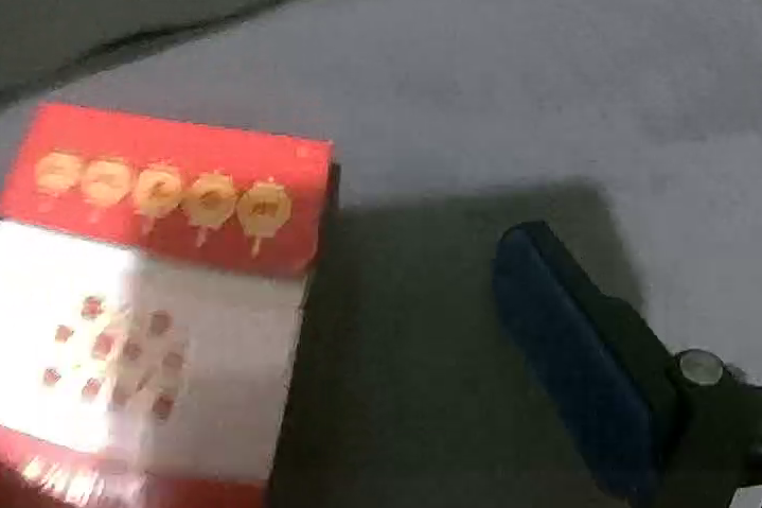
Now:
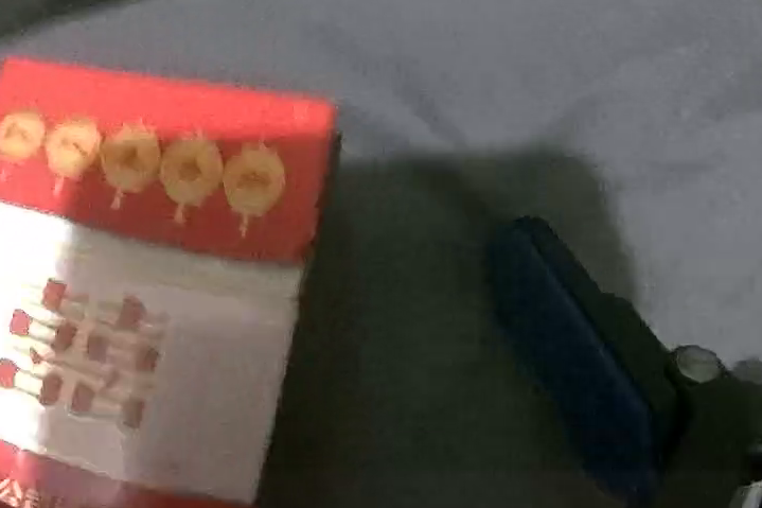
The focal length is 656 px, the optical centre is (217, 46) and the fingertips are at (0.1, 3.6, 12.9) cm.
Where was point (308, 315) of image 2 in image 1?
[313, 323]
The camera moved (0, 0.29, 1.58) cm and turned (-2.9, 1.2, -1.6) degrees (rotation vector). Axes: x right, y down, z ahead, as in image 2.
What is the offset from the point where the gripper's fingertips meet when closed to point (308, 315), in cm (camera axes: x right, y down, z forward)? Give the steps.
Same point in image 1: (313, 323)
Lens distortion: too large to triangulate
Depth ≈ 9.8 cm
Right of the camera ≈ 1.5 cm
Down from the camera ≈ 4.3 cm
From the fingertips = (right, down, depth) - fingertips = (1.5, 4.3, 9.8) - (0.1, 3.6, 12.9) = (1.4, 0.7, -3.1) cm
If I closed now, would that point be between the fingertips? maybe
